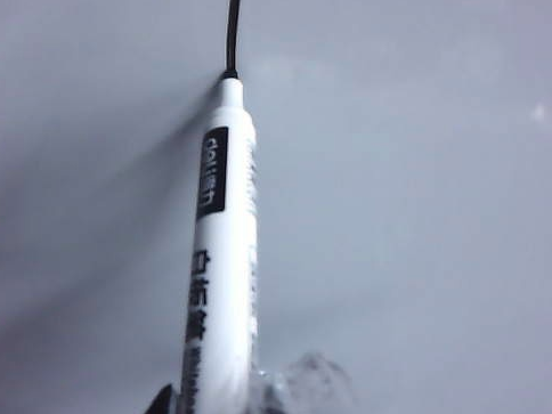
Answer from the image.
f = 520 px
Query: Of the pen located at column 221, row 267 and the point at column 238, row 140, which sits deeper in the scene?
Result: the point at column 238, row 140
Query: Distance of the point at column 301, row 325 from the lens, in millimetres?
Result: approximately 224 mm
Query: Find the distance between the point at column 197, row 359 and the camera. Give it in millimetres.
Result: approximately 96 mm
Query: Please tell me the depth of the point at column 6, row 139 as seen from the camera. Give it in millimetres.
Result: approximately 187 mm
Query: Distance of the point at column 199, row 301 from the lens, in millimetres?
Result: approximately 105 mm
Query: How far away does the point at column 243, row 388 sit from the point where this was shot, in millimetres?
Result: approximately 94 mm
